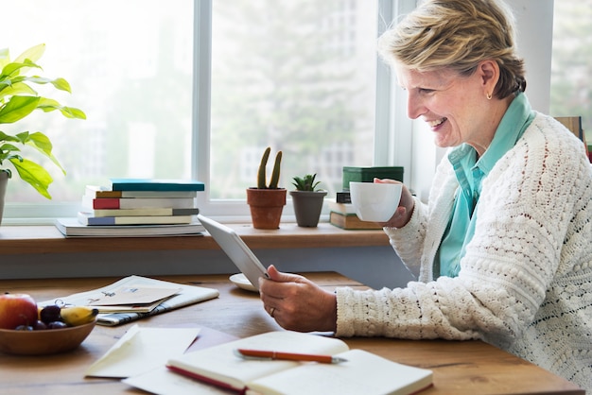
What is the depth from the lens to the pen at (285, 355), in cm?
108.7
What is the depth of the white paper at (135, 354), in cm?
118.1
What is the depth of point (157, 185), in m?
1.93
